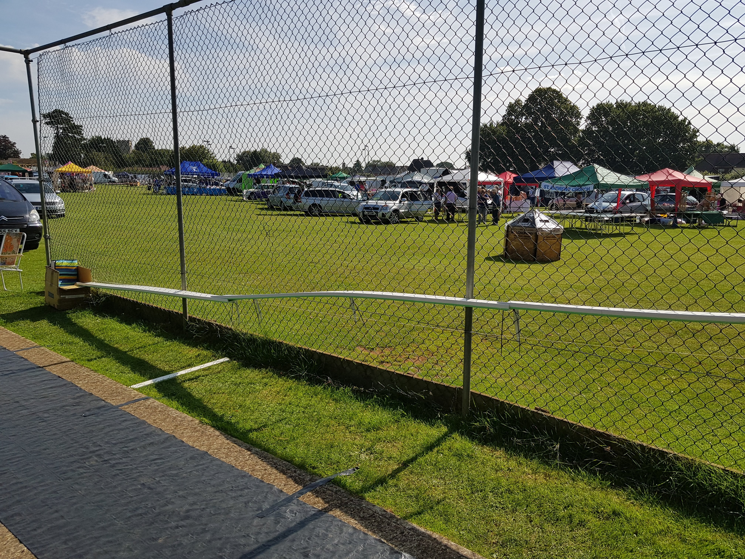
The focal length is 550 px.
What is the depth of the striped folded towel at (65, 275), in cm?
672.7
